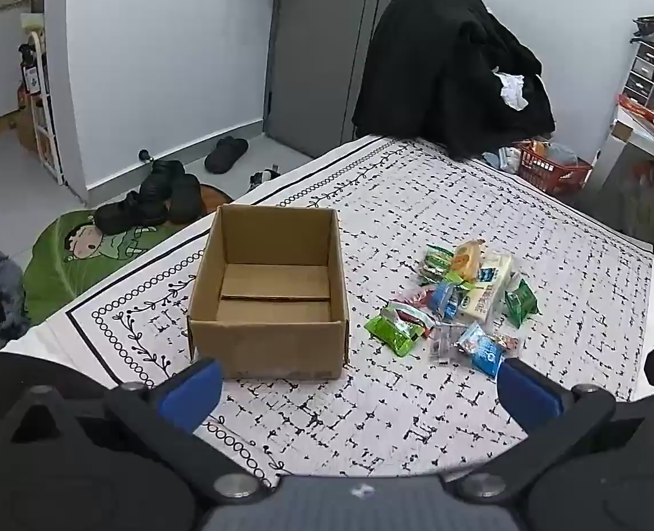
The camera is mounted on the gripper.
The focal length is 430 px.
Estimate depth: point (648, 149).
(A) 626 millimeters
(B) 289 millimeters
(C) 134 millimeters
A

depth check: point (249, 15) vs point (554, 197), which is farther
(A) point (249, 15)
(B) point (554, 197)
A

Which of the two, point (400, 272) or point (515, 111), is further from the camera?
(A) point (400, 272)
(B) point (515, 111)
B

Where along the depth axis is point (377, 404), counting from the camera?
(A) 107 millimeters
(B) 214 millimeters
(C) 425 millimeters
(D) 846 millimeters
C

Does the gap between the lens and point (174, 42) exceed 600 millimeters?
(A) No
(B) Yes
B

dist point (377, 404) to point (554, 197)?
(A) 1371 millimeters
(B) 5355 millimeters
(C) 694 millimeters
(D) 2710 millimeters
C

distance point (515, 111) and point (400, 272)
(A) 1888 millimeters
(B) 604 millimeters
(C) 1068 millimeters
B

